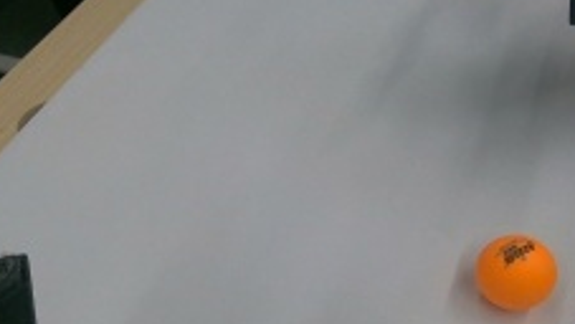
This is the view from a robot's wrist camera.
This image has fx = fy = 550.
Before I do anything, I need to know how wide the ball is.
1.6 in
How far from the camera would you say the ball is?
10.9 in
